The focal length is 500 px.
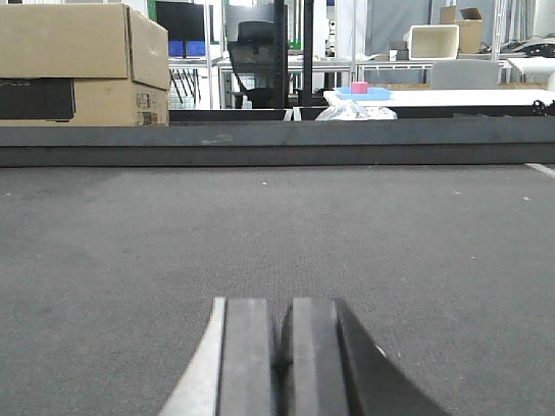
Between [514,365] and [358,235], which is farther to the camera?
[358,235]

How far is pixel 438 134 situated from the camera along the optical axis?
0.909 meters

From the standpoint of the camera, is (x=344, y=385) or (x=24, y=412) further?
(x=24, y=412)

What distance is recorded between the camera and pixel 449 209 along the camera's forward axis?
0.689 metres

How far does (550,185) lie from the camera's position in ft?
2.566

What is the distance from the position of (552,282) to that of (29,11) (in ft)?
3.016

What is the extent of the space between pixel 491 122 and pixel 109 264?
28.78 inches

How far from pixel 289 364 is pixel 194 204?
64.7 centimetres

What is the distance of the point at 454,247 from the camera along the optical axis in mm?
573

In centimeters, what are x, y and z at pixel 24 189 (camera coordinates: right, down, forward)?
(-40.5, -3.1, 81.6)

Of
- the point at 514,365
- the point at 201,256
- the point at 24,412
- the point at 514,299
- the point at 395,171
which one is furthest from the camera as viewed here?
the point at 395,171

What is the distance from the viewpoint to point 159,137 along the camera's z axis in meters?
0.917

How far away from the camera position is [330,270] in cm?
51.6

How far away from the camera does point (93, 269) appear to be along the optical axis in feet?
1.738

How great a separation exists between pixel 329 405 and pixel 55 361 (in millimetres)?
351

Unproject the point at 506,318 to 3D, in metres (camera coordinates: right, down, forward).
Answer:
(0.192, 0.093, 0.428)

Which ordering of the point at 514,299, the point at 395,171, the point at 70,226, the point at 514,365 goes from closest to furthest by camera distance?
1. the point at 514,365
2. the point at 514,299
3. the point at 70,226
4. the point at 395,171

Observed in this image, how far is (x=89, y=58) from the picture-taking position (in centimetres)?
90.8

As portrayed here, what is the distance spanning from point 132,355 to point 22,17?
30.05 inches

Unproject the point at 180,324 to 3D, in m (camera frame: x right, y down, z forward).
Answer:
(-0.081, 0.098, 0.425)

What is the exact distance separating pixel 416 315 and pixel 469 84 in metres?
2.178

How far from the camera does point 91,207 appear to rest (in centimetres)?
72.5

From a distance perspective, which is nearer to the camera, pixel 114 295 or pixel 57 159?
pixel 114 295
